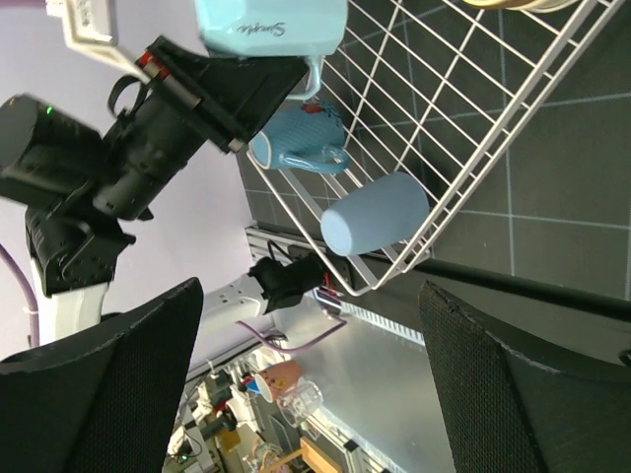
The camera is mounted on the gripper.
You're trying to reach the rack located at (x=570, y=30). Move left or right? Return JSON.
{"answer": "right"}
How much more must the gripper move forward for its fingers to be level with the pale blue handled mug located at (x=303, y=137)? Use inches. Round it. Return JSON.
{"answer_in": 12}
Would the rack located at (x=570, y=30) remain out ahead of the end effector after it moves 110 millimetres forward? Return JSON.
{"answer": true}
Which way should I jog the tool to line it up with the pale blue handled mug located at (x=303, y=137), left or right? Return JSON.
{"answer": "left"}
